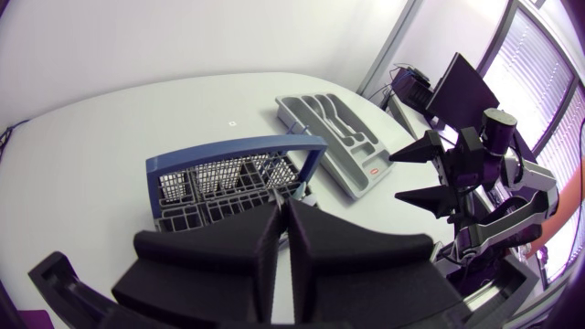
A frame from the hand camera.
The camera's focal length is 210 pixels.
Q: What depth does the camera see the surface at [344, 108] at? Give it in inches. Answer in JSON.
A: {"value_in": 28.7}
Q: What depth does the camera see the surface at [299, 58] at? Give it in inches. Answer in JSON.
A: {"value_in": 35.5}
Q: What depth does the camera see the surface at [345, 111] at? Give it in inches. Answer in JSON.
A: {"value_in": 28.6}
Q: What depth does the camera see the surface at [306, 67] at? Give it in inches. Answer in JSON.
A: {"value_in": 38.6}
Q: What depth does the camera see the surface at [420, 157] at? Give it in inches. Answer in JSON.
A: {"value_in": 11.2}
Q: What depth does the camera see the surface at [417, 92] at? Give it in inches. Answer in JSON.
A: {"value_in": 46.7}
